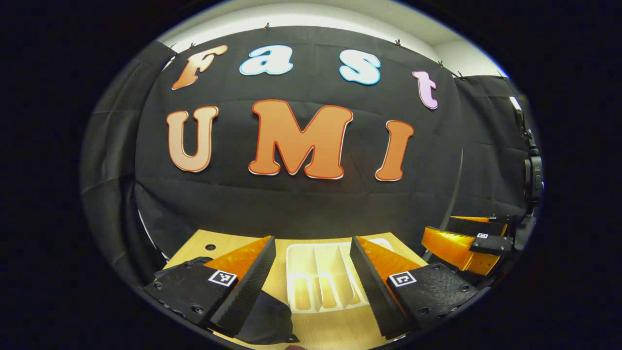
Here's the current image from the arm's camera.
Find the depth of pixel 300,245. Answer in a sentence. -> Along the camera's viewing axis, pixel 300,245 is 18.7 inches out.
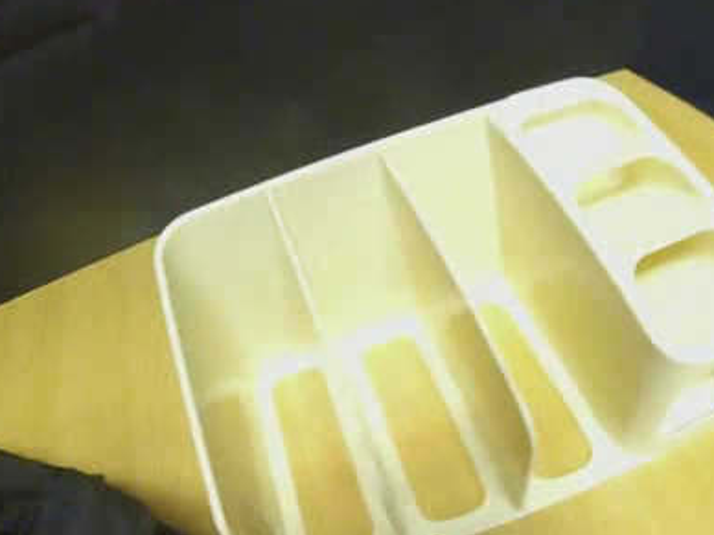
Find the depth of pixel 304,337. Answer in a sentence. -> Along the camera's viewing axis, pixel 304,337 is 18.7 inches out.
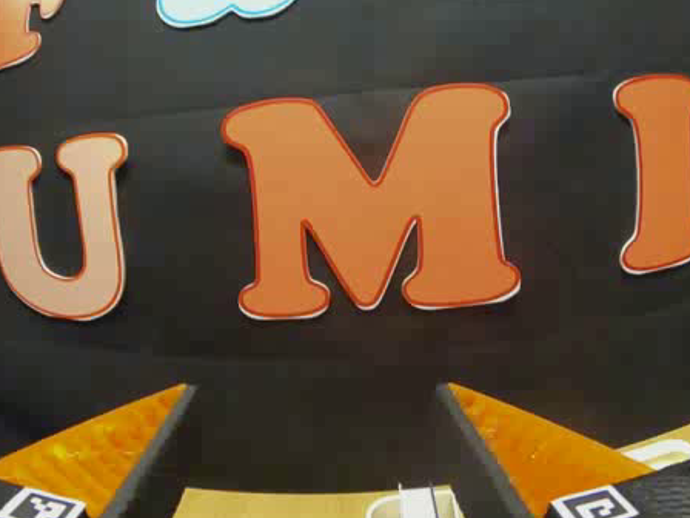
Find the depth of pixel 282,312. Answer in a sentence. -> Along the camera's viewing axis, pixel 282,312 is 26.6 inches out.
